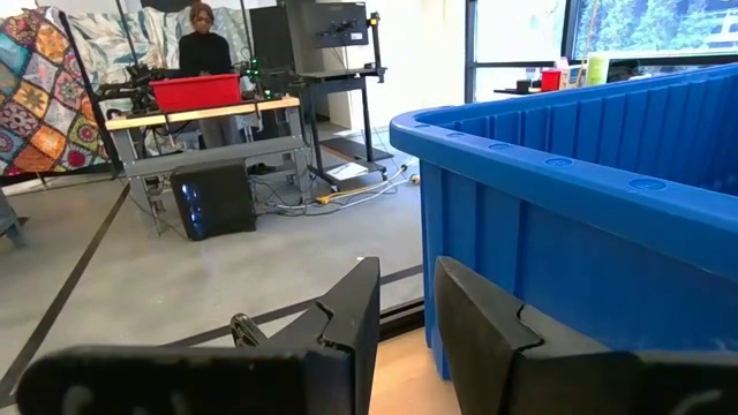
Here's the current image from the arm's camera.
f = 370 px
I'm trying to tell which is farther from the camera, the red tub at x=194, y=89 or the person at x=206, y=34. the person
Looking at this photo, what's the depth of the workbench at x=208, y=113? The camera is 239.4 cm from the workbench at x=208, y=113.
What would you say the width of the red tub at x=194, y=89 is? Something like 18.7 cm.
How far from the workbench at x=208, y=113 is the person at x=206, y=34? Around 88.0 cm, point to point.
